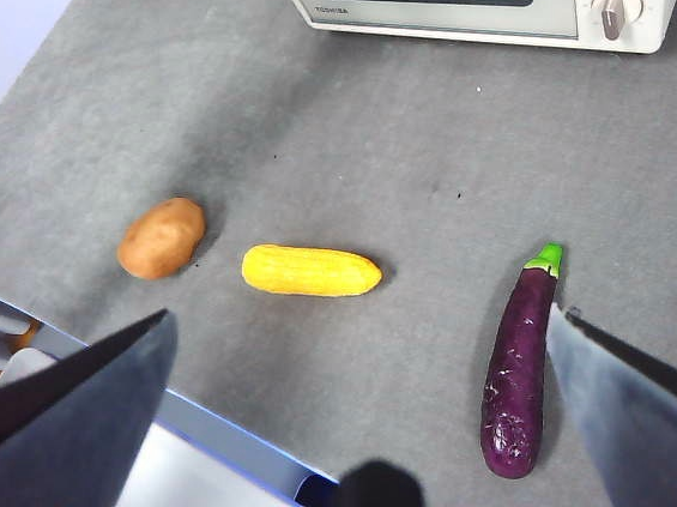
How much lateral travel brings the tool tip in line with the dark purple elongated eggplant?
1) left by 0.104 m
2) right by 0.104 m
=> 2)
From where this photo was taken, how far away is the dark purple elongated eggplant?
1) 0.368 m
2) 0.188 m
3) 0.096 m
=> 1)
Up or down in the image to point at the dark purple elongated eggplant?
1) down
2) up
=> 1)
